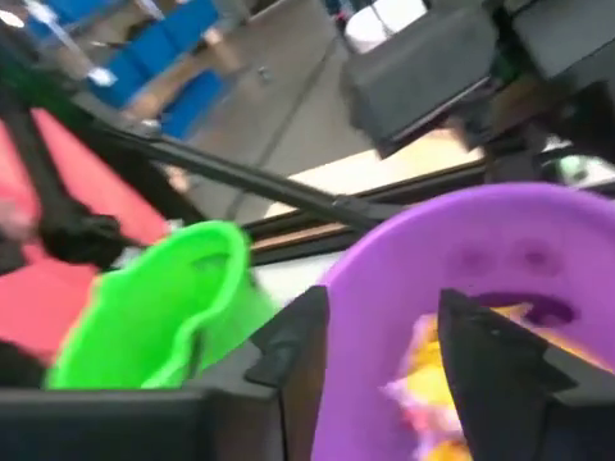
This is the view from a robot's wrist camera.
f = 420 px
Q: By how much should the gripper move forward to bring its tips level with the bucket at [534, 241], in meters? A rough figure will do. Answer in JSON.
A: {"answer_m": 0.09}
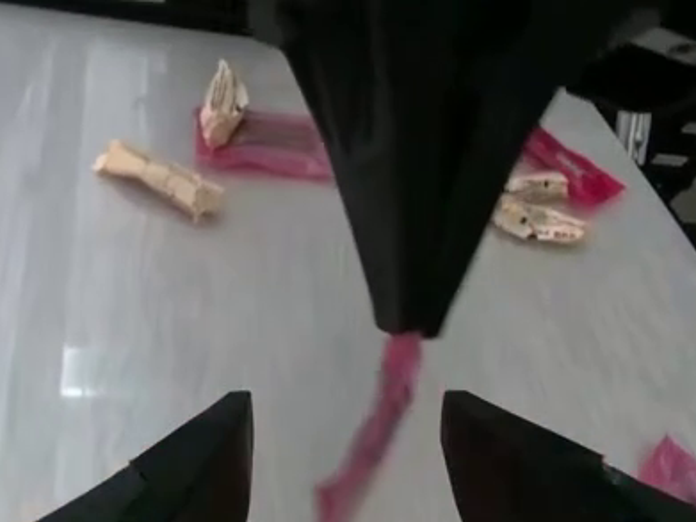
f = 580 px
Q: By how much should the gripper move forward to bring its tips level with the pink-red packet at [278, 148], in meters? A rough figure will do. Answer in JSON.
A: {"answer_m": 0.31}
